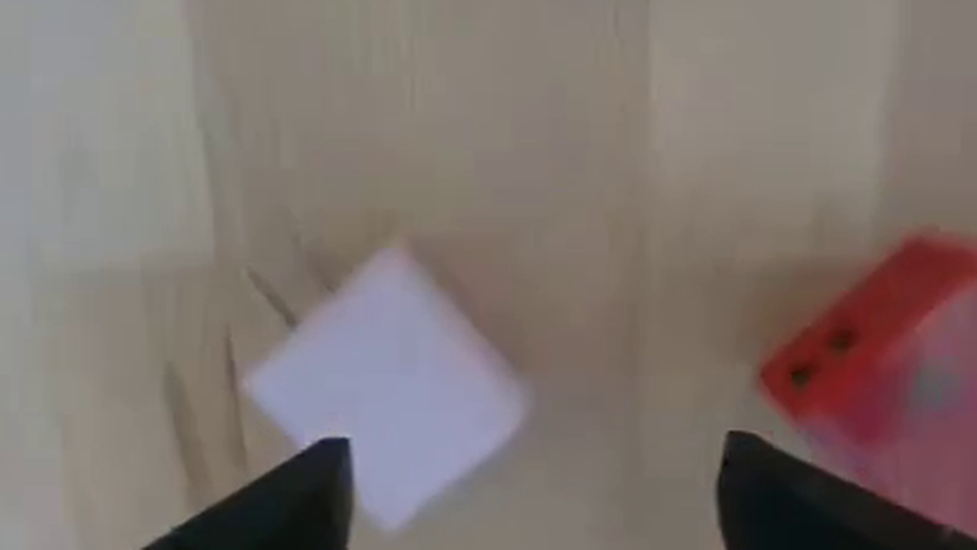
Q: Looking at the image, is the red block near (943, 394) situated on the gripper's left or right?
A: My answer: right.
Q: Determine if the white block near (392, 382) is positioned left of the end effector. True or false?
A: true
